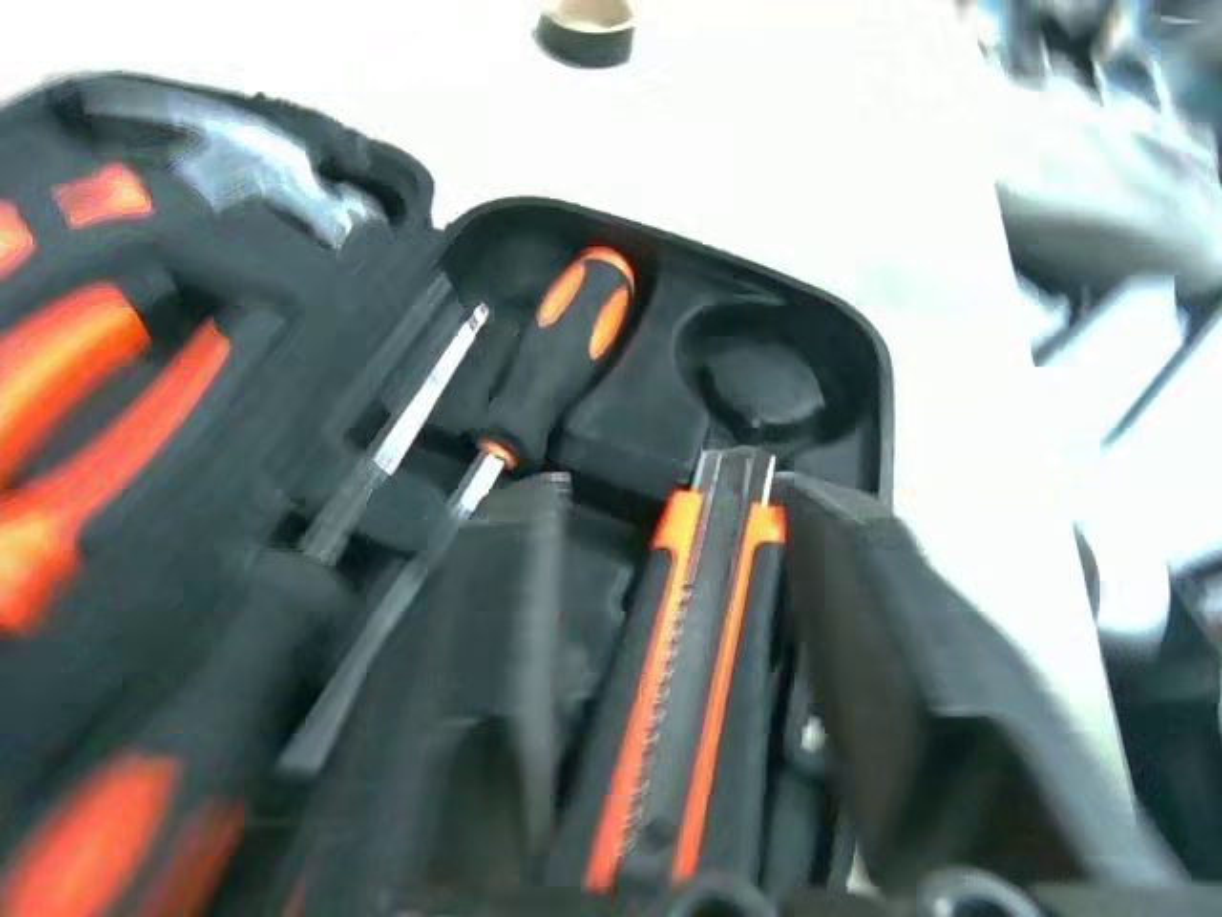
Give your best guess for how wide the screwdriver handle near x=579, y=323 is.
About 21 millimetres.

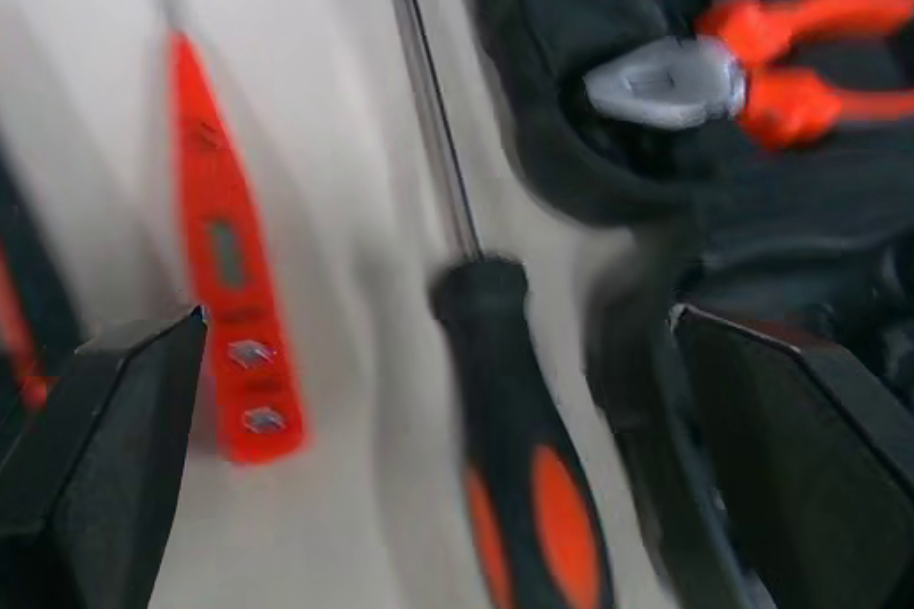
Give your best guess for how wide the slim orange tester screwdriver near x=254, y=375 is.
About 16 millimetres.

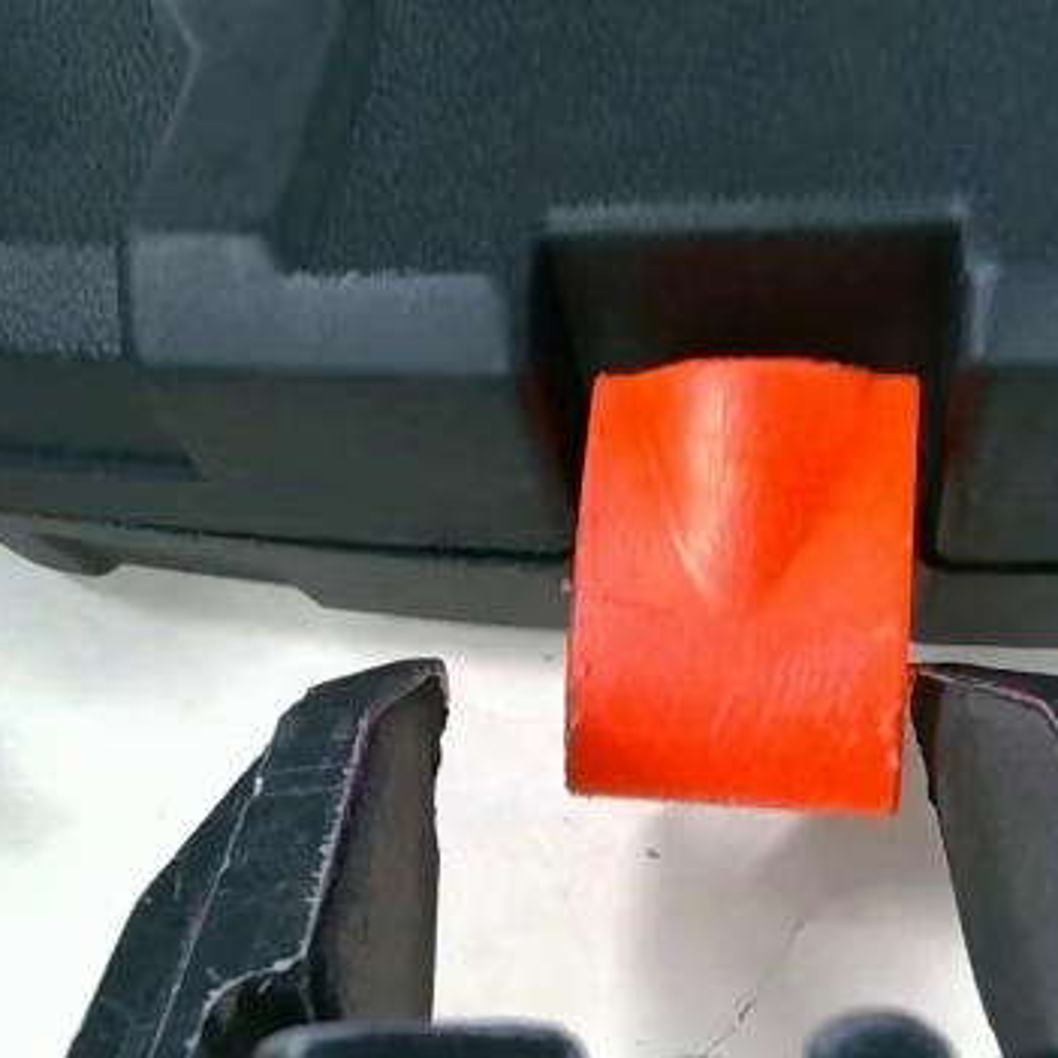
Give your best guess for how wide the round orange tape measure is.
About 29 millimetres.

